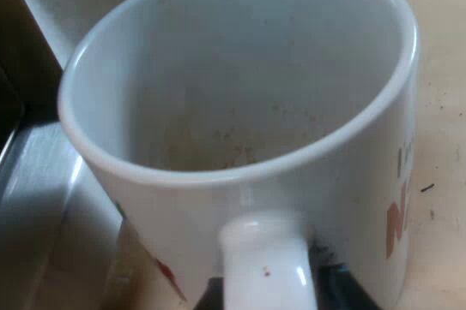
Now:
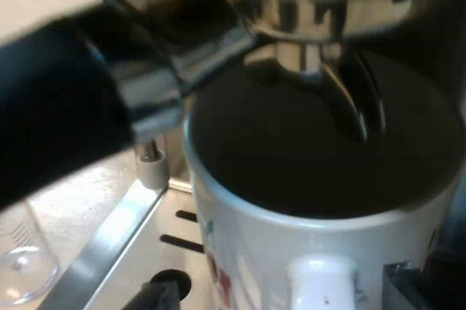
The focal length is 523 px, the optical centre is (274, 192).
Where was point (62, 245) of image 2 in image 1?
out of view
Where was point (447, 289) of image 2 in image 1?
out of view
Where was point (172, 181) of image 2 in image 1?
out of view
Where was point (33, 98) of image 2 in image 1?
out of view
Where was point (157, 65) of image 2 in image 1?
out of view
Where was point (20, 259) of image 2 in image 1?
out of view
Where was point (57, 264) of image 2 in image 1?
out of view
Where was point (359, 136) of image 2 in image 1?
out of view
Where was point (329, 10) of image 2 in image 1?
out of view
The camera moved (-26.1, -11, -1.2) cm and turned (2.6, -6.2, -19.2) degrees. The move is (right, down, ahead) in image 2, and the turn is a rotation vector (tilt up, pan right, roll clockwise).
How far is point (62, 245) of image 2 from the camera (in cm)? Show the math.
In image 1: out of view, so can't triangulate
Depth by eye ≈ 30.2 cm
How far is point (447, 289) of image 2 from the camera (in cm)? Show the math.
In image 1: out of view, so can't triangulate
Depth by eye ≈ 22.7 cm
